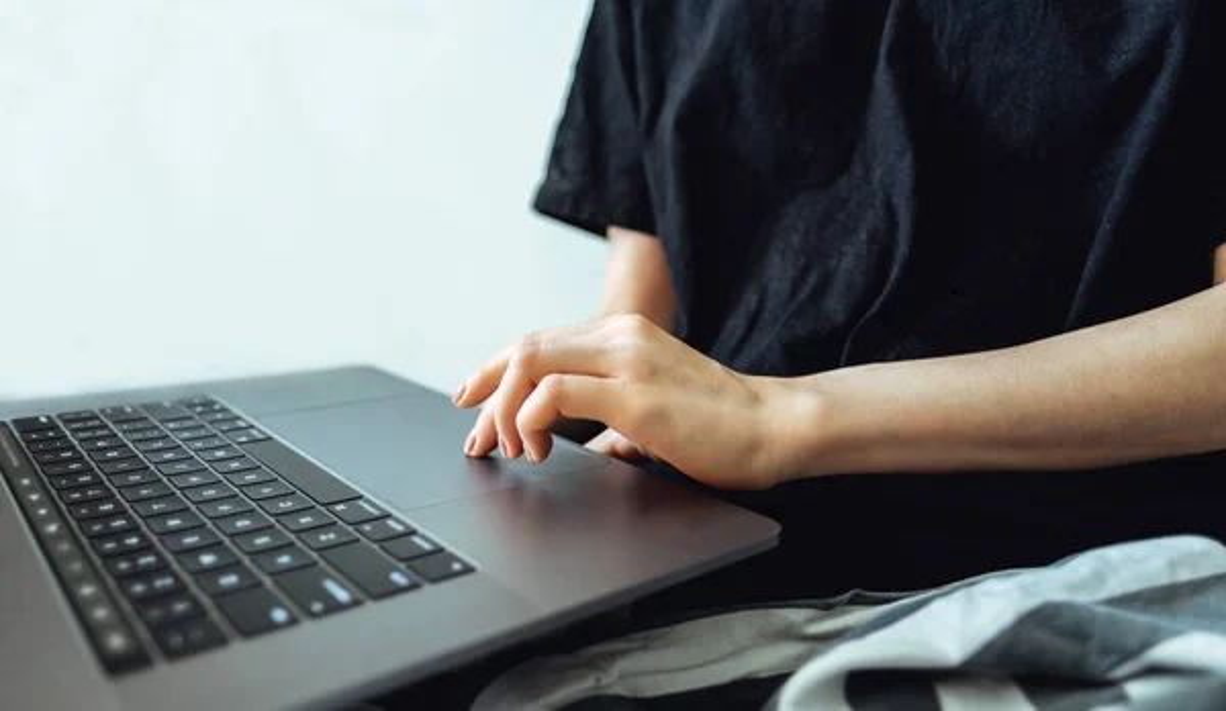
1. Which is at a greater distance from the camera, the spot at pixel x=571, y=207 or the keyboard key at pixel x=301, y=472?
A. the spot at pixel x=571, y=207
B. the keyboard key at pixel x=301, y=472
A. the spot at pixel x=571, y=207
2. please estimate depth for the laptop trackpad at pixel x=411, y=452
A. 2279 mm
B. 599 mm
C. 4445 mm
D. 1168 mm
B. 599 mm
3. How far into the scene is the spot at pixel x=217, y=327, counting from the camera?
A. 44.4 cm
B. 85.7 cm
B. 85.7 cm
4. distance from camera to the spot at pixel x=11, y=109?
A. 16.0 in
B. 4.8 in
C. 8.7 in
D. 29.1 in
D. 29.1 in
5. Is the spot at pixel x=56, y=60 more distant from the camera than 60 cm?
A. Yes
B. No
A. Yes
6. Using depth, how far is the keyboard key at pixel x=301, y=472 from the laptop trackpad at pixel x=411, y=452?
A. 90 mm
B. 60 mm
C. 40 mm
B. 60 mm
